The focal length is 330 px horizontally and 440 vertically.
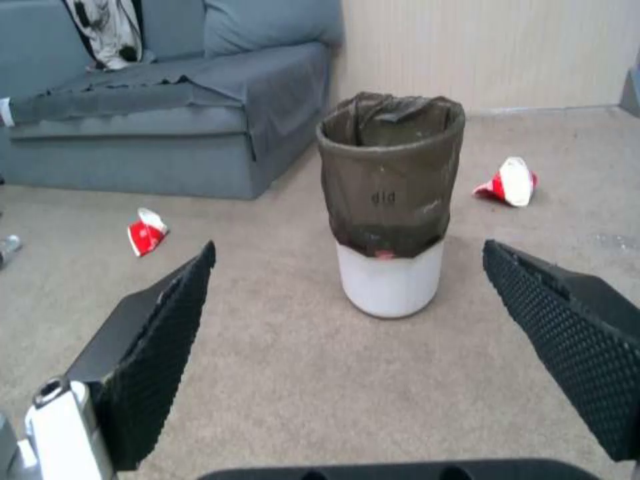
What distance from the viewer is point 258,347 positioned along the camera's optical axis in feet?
1.952

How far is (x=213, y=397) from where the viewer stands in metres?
0.519

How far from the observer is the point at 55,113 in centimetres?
119.9

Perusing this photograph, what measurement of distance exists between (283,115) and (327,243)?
445mm

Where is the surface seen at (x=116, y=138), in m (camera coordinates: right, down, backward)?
(-0.721, -0.287, -1.162)

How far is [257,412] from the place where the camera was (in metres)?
0.490

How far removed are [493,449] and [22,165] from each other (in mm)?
1859

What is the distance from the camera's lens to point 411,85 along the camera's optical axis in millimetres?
1540

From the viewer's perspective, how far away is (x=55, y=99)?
3.843ft

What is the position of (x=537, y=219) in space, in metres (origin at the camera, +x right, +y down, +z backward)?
(0.524, -0.047, -0.780)

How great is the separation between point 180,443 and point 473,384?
0.432 m

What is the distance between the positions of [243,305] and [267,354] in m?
0.143

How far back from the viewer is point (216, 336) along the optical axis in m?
0.622

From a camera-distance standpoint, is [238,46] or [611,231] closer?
[611,231]

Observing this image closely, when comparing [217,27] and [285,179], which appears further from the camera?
[217,27]

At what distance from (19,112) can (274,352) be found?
1.381 meters

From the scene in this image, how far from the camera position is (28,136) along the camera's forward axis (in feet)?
4.288

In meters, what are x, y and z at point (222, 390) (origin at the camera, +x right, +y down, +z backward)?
(-0.155, 0.175, -0.528)

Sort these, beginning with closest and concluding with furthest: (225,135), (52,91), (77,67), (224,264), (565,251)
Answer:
1. (565,251)
2. (224,264)
3. (225,135)
4. (52,91)
5. (77,67)

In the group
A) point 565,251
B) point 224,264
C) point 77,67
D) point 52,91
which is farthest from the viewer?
point 77,67

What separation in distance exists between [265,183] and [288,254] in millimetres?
346

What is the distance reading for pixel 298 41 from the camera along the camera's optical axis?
57.22 inches
